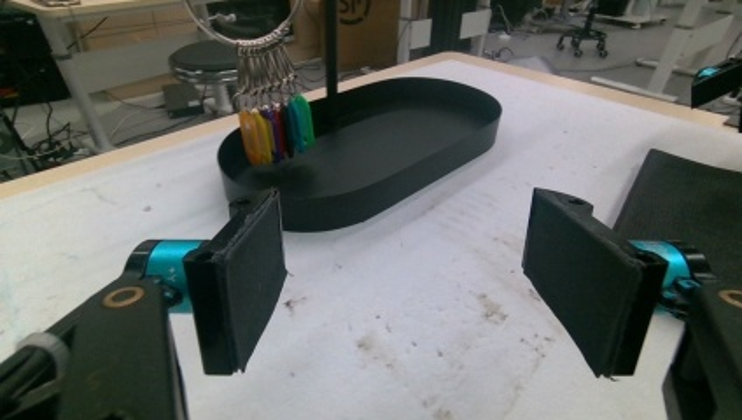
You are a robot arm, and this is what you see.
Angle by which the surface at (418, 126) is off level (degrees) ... 1
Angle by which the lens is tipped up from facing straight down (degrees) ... 53
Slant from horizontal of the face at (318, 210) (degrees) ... 89
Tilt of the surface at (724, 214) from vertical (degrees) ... 90
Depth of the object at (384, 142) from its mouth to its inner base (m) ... 0.028
